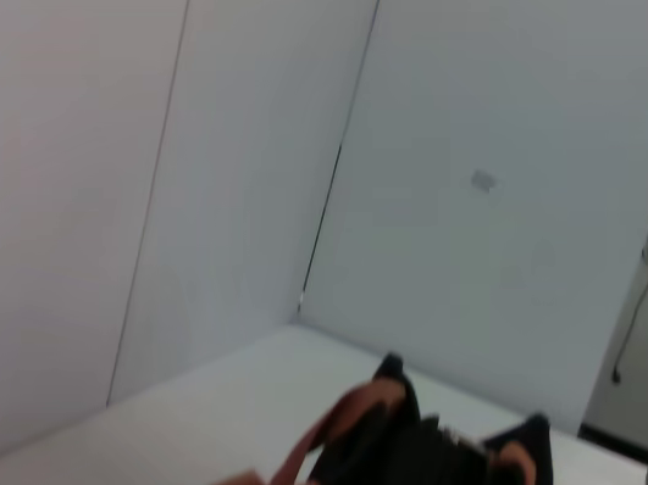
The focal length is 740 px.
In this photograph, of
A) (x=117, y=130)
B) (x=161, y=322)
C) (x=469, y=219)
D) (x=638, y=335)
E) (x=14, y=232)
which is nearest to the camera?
(x=14, y=232)

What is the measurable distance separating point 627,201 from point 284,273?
0.43 meters

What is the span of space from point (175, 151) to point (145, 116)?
0.193ft

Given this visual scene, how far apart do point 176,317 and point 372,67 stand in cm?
44.8

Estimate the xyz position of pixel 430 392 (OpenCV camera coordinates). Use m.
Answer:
(0.136, 0.194, 0.954)

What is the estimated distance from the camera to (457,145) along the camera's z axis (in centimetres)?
96.4

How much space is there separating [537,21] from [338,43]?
0.24 meters

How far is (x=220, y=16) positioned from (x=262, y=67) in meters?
0.10

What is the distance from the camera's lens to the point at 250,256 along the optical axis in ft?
2.84

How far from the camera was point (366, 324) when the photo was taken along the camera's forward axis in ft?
3.40

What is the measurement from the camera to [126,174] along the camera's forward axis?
1.973 ft

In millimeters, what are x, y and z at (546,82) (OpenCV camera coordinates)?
(271, -196, 916)

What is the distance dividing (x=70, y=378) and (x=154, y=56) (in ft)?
0.89

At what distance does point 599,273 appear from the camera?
0.92 metres

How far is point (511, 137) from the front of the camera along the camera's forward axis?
36.94 inches

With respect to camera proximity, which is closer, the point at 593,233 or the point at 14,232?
the point at 14,232

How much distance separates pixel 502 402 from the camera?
98.3cm

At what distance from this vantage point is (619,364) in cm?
273.3

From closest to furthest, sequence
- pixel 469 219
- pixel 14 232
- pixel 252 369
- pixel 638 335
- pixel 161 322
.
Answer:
pixel 14 232 < pixel 161 322 < pixel 252 369 < pixel 469 219 < pixel 638 335

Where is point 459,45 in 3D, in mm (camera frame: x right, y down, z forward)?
(171, -250, 948)

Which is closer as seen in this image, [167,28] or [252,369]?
[167,28]

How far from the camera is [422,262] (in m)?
1.00

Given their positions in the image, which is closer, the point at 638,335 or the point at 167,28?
the point at 167,28
